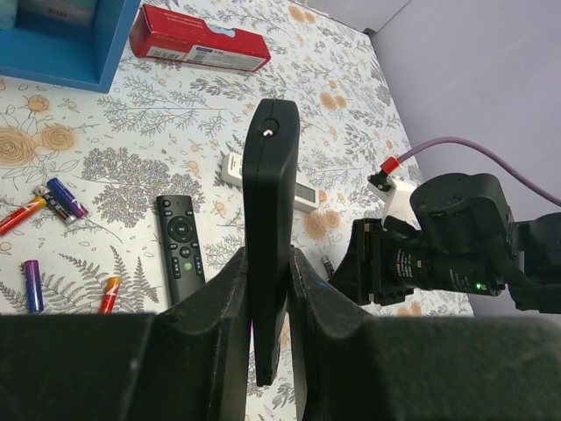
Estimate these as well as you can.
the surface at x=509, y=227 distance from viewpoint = 0.298 m.
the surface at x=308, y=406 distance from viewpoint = 0.069 m.
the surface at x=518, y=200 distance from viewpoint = 0.659 m.
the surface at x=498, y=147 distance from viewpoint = 0.682 m.
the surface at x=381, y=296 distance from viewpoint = 0.381 m.
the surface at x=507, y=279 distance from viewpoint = 0.293 m.
